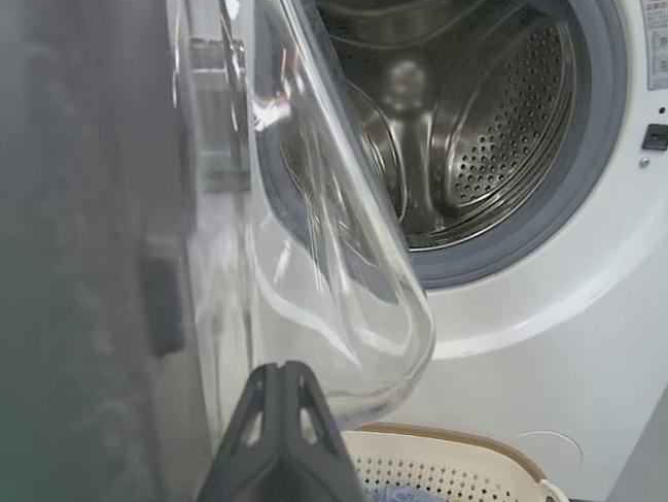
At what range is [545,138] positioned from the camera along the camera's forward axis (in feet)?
1.59

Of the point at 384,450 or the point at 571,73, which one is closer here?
the point at 571,73

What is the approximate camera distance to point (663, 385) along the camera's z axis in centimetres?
54.1

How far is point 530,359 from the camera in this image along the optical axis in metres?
0.54

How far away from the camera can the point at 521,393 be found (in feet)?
1.84

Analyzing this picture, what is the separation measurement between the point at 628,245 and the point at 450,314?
0.17 m

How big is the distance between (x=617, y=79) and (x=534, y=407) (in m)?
0.34

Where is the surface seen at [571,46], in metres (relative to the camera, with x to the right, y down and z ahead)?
(0.195, -0.167, 0.444)

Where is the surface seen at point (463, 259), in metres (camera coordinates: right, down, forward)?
(0.127, 0.010, 0.517)

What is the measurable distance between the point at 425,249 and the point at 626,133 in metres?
0.20

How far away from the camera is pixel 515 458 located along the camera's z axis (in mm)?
537

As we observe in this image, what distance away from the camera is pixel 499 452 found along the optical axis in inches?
21.54

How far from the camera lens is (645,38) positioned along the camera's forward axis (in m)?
0.43

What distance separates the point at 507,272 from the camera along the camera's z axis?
52.2 cm

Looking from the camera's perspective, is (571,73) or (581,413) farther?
(581,413)

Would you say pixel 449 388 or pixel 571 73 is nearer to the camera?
pixel 571 73

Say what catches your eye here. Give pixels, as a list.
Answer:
- glass bowl (338, 268)

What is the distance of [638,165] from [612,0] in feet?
0.46
